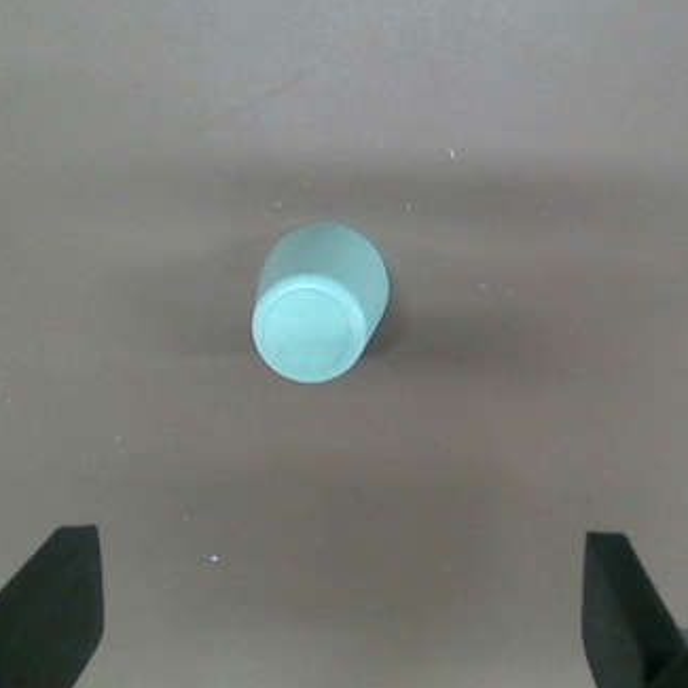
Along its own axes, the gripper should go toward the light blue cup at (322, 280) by 27 mm left and 19 mm up.
